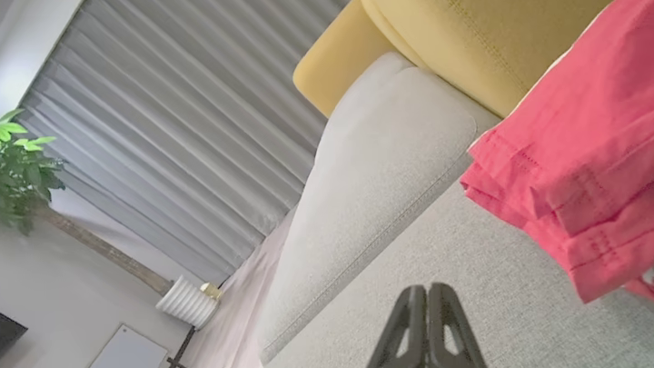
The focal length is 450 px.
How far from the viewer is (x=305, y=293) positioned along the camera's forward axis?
27.96 inches

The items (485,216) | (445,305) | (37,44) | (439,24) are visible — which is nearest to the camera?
(445,305)

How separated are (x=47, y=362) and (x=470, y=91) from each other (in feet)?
9.941

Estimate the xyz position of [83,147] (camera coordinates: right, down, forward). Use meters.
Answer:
(-1.928, -0.260, 4.154)

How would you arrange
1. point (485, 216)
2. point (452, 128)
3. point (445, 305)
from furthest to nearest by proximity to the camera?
point (452, 128) > point (485, 216) > point (445, 305)

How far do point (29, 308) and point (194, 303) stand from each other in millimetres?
1019

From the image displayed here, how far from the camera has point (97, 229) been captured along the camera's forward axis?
403.5cm

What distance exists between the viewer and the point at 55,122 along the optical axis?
4.108m

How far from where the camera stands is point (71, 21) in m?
3.884

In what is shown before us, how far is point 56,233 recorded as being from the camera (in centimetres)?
365.7

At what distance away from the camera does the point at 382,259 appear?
444 mm

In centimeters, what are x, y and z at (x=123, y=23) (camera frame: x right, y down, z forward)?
(-144.7, -114.8, 386.4)

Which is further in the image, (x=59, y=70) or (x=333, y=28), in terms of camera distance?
(x=59, y=70)

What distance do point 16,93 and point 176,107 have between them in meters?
1.104

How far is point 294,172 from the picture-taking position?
4086 millimetres

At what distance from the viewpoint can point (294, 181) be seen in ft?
13.470

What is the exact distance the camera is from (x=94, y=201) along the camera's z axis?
4282 mm

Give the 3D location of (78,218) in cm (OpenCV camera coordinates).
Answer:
(-194.5, 30.2, 401.2)

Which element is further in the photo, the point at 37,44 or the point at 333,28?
the point at 37,44

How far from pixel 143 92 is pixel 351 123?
2.982 m

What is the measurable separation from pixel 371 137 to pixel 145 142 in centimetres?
344.7

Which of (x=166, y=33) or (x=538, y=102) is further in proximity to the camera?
(x=166, y=33)

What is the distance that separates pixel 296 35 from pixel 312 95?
0.943 m
